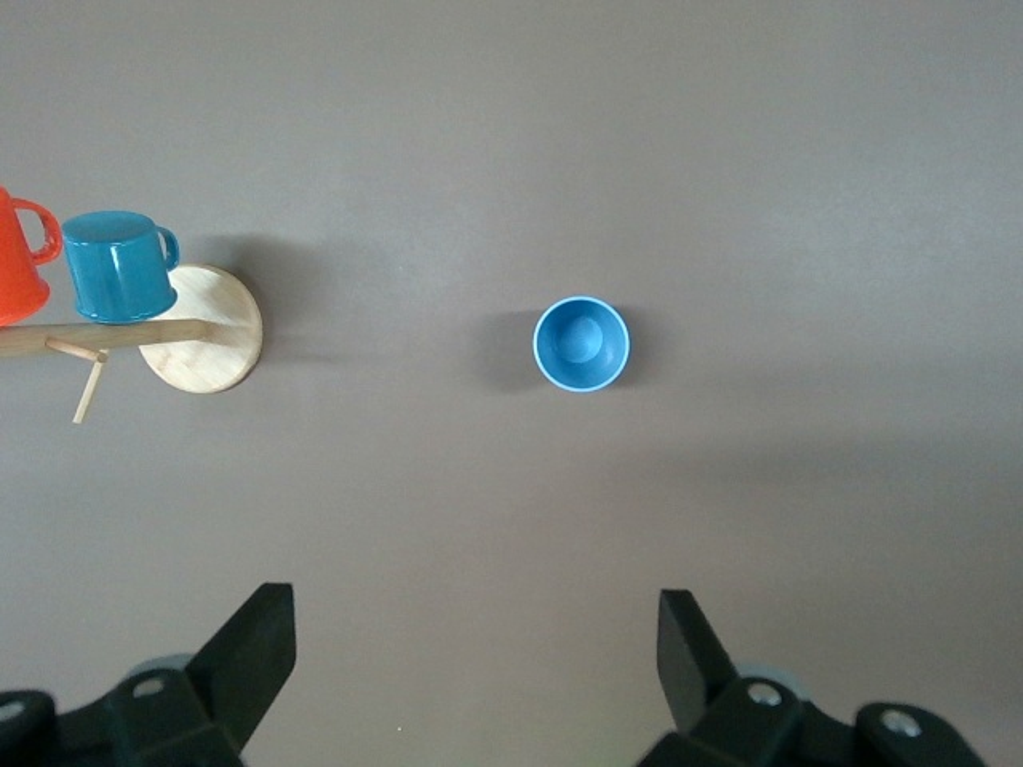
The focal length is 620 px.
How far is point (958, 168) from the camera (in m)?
0.57
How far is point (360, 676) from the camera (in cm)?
68.2
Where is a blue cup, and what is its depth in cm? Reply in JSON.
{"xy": [119, 262], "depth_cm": 47.6}
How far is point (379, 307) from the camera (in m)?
0.62
